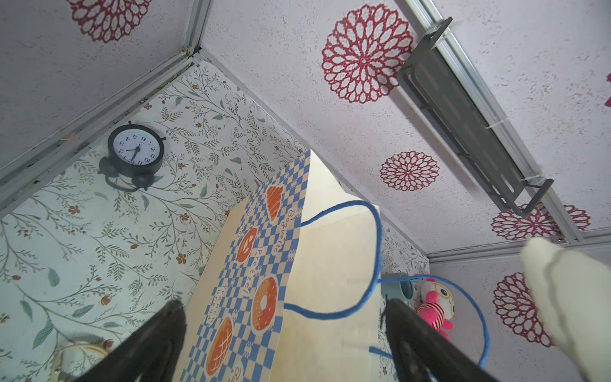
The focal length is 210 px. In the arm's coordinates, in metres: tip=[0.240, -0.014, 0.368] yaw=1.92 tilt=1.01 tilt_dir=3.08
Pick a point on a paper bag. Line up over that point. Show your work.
Paper bag: pixel (277, 263)
Where the gripper would land: (170, 299)
Offset right in the image ≈ 0.056 m
Offset up in the image ≈ 0.034 m
Image right, in the arm's axes = (cos(yaw), sin(yaw)) = (cos(1.92), sin(1.92)) = (-0.342, 0.940)
Image up, in the arm's axes = (-sin(yaw), cos(yaw)) = (-0.940, -0.342)
Move = offset right × image right + offset up × image up = 0.056 × (-0.342, 0.940) + 0.034 × (-0.940, -0.342) = (-0.051, 0.041) m
Goal = tip + move = (0.240, -0.014) + (-0.051, 0.041) = (0.189, 0.027) m
Length of the move = √((-0.051)² + 0.041²) = 0.065 m
Lined up before the move (within 0.02 m)? 0.065 ≥ 0.02, so no
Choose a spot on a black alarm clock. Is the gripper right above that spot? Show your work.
Black alarm clock: pixel (134, 158)
Where the gripper would land: (170, 299)
Offset right in the image ≈ -0.105 m
Offset up in the image ≈ 0.219 m
Image right, in the arm's axes = (cos(yaw), sin(yaw)) = (cos(1.92), sin(1.92)) = (-0.342, 0.940)
Image up, in the arm's axes = (-sin(yaw), cos(yaw)) = (-0.940, -0.342)
Move = offset right × image right + offset up × image up = -0.105 × (-0.342, 0.940) + 0.219 × (-0.940, -0.342) = (-0.170, -0.174) m
Goal = tip + move = (0.240, -0.014) + (-0.170, -0.174) = (0.070, -0.188) m
Length of the move = √((-0.170)² + (-0.174)²) = 0.243 m
Lined up (within 0.02 m)? 0.243 ≥ 0.02, so no
